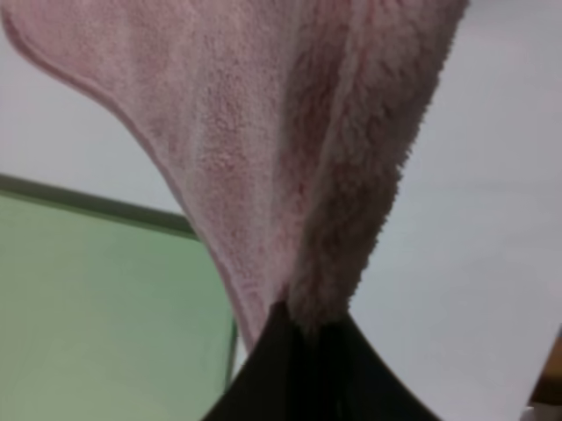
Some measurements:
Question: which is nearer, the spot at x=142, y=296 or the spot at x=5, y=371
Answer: The spot at x=142, y=296, it seems.

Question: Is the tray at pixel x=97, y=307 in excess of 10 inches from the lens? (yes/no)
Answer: Yes.

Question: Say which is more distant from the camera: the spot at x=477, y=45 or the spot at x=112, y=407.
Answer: the spot at x=112, y=407

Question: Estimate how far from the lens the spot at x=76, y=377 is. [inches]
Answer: The depth is 17.4 inches.

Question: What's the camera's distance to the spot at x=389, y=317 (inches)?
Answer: Around 14.1 inches.

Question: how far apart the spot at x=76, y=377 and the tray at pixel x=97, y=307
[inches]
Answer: Roughly 3.2 inches in a straight line.

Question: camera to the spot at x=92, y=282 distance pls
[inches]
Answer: Maybe 15.4 inches.

